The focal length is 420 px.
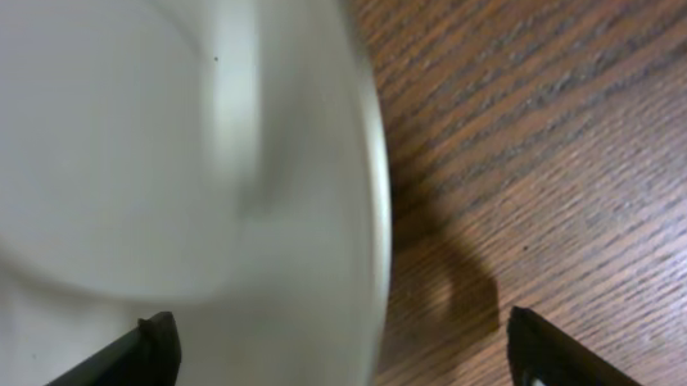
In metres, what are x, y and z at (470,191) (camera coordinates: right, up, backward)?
(0.031, 0.000, -0.102)

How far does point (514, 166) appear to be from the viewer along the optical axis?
0.099 meters

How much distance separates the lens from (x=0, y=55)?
125 millimetres

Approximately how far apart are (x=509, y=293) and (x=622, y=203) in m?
0.033

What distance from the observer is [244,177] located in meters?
0.116

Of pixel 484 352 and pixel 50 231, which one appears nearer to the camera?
pixel 484 352

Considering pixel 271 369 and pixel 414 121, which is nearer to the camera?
pixel 414 121

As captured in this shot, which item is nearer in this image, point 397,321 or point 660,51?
point 660,51

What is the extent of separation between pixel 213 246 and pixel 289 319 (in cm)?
3.1

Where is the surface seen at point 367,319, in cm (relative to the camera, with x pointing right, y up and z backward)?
(0.7, -3.4, -11.4)

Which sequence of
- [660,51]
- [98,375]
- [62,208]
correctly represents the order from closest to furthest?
[98,375] < [660,51] < [62,208]

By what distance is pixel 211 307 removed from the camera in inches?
4.94

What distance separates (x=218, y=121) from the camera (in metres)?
0.114

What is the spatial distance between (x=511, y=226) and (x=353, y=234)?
3.9 cm

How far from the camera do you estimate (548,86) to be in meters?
0.094

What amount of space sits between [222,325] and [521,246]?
87 mm

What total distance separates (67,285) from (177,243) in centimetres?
4.7

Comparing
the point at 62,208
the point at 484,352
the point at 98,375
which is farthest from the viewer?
the point at 62,208

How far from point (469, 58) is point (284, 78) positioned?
0.151 ft

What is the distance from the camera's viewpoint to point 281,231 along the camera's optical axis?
0.116 meters

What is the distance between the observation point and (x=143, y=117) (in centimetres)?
11.9

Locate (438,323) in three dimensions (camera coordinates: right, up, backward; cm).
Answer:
(2.5, -3.4, -11.0)

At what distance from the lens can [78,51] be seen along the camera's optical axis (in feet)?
0.391
